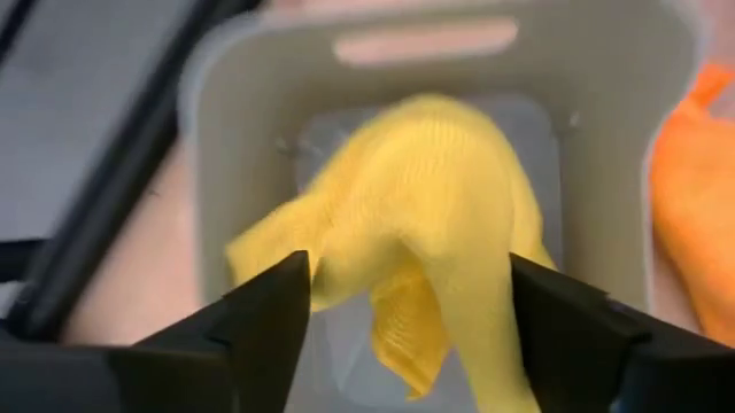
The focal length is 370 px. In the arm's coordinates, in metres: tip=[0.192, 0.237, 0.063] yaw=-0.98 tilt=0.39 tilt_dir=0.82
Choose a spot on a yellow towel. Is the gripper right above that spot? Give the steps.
Yellow towel: pixel (425, 218)
Where the gripper would land: (405, 274)
Gap right in the picture ≈ 0.005 m
Gap up in the picture ≈ 0.017 m
Picture right, in the arm's axes = (cos(yaw), sin(yaw)) = (cos(-0.98), sin(-0.98)) = (0.557, -0.830)
Picture up, in the arm's axes = (-sin(yaw), cos(yaw)) = (0.830, 0.557)
Move = gap right * picture right + gap up * picture up = 0.005 * (0.557, -0.830) + 0.017 * (0.830, 0.557) = (0.017, 0.005) m
Target = tip + move = (0.192, 0.237) + (0.017, 0.005) = (0.209, 0.242) m
Length of the move = sqrt(0.017^2 + 0.005^2) = 0.018 m
Lined up (within 0.02 m)? 0.018 < 0.02, so yes
